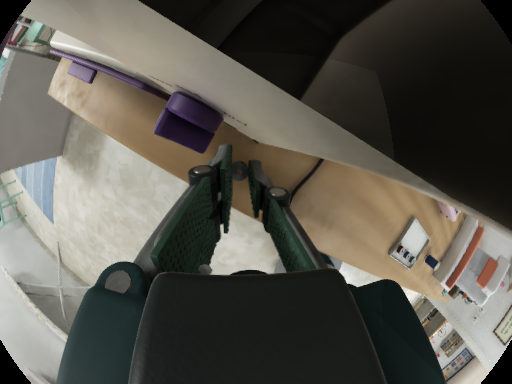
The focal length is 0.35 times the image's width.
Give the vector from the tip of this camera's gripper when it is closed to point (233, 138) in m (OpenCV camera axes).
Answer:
(-0.012, -0.053, 0.033)

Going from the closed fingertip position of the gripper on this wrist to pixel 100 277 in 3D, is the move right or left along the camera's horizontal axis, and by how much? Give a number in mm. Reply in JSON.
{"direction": "left", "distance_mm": 35}

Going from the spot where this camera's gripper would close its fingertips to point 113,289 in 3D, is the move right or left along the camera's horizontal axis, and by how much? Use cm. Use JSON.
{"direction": "left", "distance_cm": 2.7}

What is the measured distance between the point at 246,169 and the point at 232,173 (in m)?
0.02

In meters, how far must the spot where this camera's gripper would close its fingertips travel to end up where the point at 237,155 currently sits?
0.05

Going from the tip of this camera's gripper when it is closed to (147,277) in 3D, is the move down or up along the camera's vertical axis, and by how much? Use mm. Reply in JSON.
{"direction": "down", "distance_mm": 41}

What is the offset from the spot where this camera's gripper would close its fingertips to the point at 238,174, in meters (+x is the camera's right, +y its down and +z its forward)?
(-0.004, -0.007, 0.017)

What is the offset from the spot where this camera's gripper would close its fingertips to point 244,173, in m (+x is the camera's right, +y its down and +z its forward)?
(0.003, -0.008, 0.018)

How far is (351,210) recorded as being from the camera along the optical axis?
0.26 meters

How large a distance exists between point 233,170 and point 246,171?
0.56 inches

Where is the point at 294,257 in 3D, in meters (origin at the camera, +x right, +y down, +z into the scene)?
(0.020, 0.033, 0.085)

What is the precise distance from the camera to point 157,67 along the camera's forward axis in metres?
0.04

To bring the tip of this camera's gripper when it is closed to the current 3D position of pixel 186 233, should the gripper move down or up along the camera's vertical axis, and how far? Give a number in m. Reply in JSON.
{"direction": "down", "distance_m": 0.031}

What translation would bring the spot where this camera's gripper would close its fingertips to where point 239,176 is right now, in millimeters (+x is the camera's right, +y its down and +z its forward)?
(-3, -5, 18)

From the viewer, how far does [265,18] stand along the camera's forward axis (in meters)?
0.16

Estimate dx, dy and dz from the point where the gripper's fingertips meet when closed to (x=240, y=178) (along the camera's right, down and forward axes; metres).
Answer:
(-0.002, -0.003, 0.019)

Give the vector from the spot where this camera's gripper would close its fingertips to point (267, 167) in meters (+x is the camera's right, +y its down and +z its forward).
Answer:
(0.030, -0.019, 0.048)

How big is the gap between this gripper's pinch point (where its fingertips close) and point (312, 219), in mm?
136

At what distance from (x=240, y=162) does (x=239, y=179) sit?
0.02 meters

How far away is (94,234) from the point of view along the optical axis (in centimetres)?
103.1
